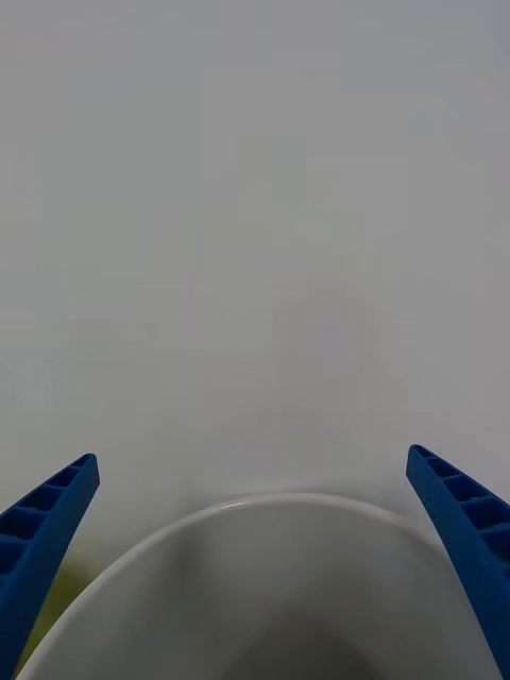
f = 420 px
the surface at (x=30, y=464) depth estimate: 0.239 m
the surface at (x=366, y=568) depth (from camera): 0.218 m
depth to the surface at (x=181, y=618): 0.230 m
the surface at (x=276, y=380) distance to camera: 0.219 m
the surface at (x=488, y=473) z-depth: 0.215 m
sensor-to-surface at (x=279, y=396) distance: 0.220 m
